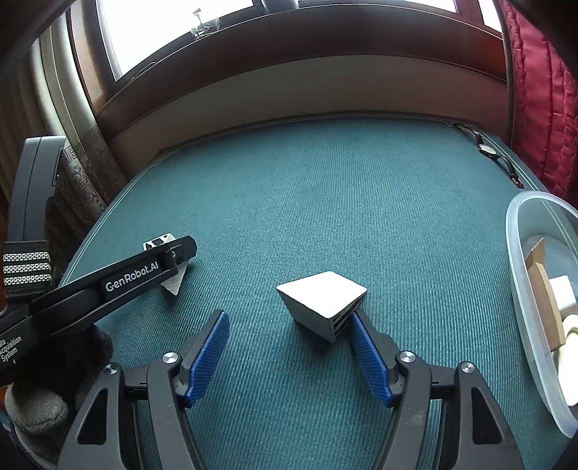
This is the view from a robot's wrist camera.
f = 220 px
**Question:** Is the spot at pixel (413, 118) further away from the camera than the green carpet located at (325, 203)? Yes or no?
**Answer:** yes

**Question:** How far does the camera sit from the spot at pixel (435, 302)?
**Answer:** 11.9 cm

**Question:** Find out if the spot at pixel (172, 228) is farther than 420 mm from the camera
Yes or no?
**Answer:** no

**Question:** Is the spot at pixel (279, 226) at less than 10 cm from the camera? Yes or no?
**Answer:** no

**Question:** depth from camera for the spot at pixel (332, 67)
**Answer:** 30.1 cm

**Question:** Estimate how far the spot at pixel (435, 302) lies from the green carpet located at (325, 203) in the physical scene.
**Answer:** 12.7 cm

